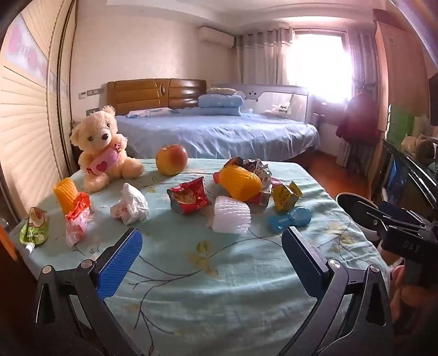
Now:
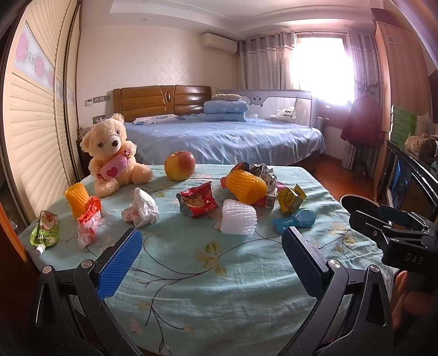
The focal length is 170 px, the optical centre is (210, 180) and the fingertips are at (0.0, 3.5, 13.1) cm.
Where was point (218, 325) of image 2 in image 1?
[209, 329]
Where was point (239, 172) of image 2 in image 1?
[233, 167]
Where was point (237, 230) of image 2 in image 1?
[230, 229]
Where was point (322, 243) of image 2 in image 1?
[318, 243]
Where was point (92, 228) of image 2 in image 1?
[80, 226]
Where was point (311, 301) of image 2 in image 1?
[307, 305]
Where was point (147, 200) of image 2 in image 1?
[136, 196]
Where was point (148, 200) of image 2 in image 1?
[137, 196]
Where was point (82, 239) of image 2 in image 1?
[70, 237]
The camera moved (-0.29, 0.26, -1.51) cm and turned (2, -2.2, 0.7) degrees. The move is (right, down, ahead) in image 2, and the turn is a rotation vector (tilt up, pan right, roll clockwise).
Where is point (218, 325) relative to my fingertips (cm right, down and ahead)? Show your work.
Same point in image 1: (209, 329)
Lens distortion: too large to triangulate
Depth ≈ 13.8 cm
Right of the camera ≈ 0.8 cm
Down from the camera ≈ 16.3 cm
From the fingertips = (right, down, depth) - fingertips = (0.8, 16.3, 13.8) - (0.0, 3.5, 13.1) = (0.8, 12.8, 0.7) cm
Would closing now pinch that exact spot? no
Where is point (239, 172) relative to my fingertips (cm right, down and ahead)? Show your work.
Same point in image 1: (233, 167)
Lens distortion: small
With the camera's turn undone = (233, 167) rotated by (-2, 2.2, -0.7) degrees = (240, 173)
Disparity in x = 240 - 239 = 1 px, too small to triangulate
Depth ≈ 33.8 cm
Right of the camera = (x - centre x) × depth / focal length = (239 - 210) × 33.8 / 170 = 5.8 cm
Down from the camera = (y - centre y) × depth / focal length = (172 - 180) × 33.8 / 170 = -1.6 cm
From the fingertips = (right, down, depth) - fingertips = (5.8, -1.6, 33.8) - (0.0, 3.5, 13.1) = (5.8, -5.1, 20.7) cm
Would closing now pinch that exact spot? no
